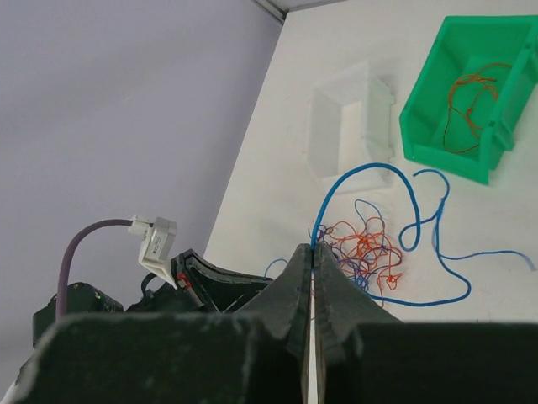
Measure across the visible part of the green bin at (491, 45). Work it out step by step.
Real size ≈ 12.8 cm
Edges: (425, 64), (523, 109)
Size in the image = √((523 − 425)² + (109 − 64)²) = 108 px
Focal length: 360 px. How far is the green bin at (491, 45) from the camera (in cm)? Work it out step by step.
Depth = focal length × real size / size in the image = 360 × 12.8 / 108 = 42.7 cm
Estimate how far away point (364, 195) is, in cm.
57.1
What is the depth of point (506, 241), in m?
0.424
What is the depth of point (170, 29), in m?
0.720
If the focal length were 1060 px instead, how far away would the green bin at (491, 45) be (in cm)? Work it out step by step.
Depth = focal length × real size / size in the image = 1060 × 12.8 / 108 = 125.6 cm
